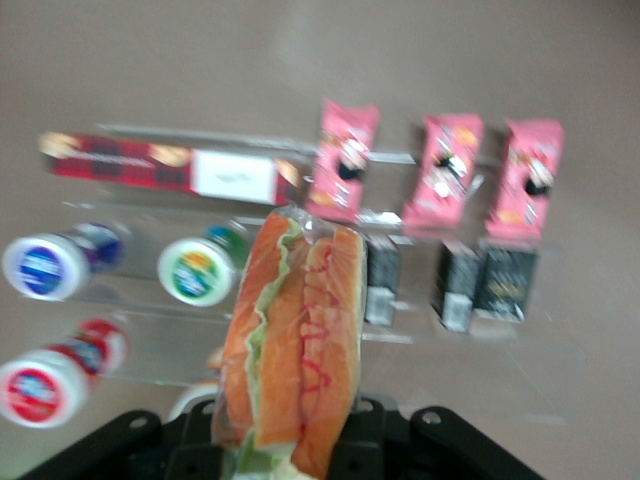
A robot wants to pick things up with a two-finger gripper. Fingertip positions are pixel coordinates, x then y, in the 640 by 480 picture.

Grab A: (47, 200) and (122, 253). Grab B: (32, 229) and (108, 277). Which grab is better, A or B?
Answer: B

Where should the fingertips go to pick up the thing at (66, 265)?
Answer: [[45, 221], [86, 302]]

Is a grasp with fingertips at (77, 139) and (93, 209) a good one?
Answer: No

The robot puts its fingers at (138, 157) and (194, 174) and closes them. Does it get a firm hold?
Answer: No

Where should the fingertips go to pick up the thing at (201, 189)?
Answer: [[180, 199], [184, 136]]

